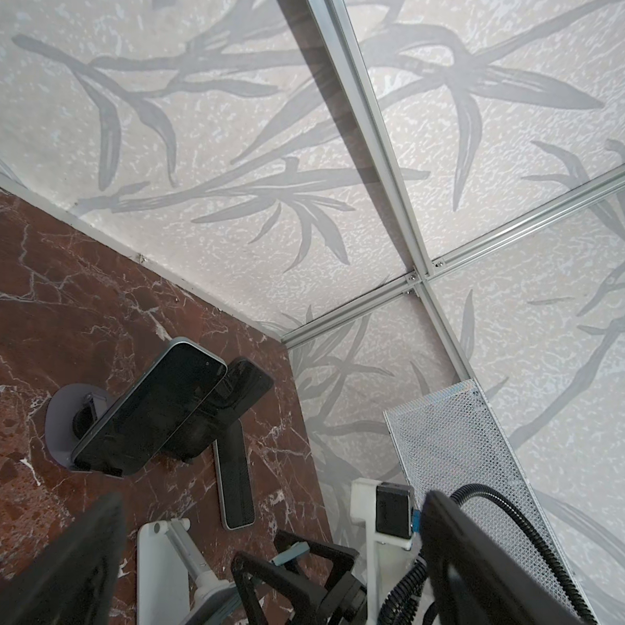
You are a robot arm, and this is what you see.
How far would my fingertips travel in a straight line to get to the phone at (127, 435)? Give it in centimeters. Reply in plain English. -> The gap is 27.0 cm.
Where does the round-based stand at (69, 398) sit laterally compared with the fingertips? Give it in centimeters. Reply in plain English. -> It's 20.8 cm to the left.
depth from camera for the round-based stand
Give it in centimeters. Reply in plain English. -> 36.2 cm, roughly.
